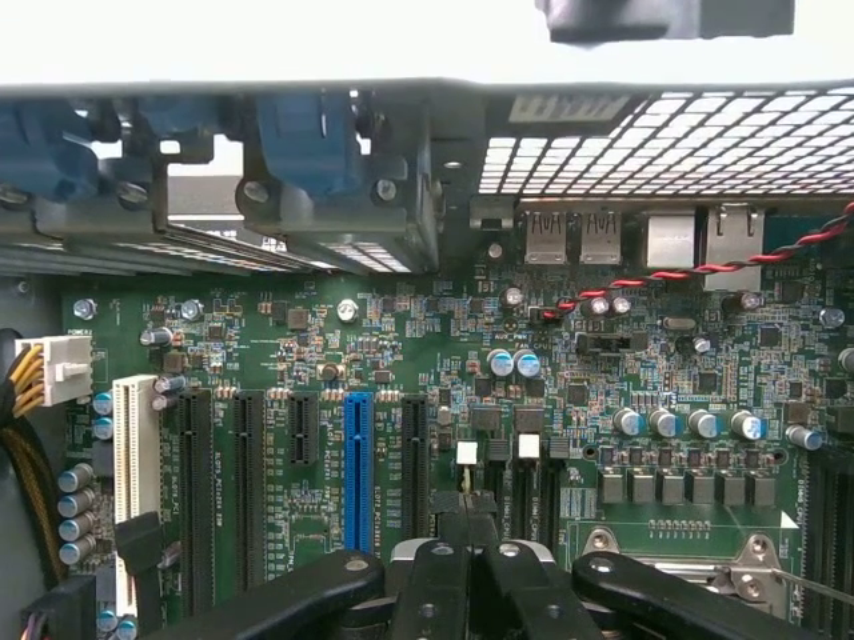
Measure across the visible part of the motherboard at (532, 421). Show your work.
Real size ≈ 28.7 cm
Opposite edges: (69, 451), (844, 402)
Size in pixels = sqrt((844 - 69)^2 + (451 - 402)^2) = 777 px
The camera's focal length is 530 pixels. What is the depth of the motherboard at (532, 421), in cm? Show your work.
Depth = focal length * real size / size in pixels = 530 * 28.7 / 777 = 19.6 cm
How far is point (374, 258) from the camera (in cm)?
12.8
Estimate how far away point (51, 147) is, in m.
0.071
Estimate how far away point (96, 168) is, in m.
0.080
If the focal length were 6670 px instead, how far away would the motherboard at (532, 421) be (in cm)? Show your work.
Depth = focal length * real size / size in pixels = 6670 * 28.7 / 777 = 246.4 cm
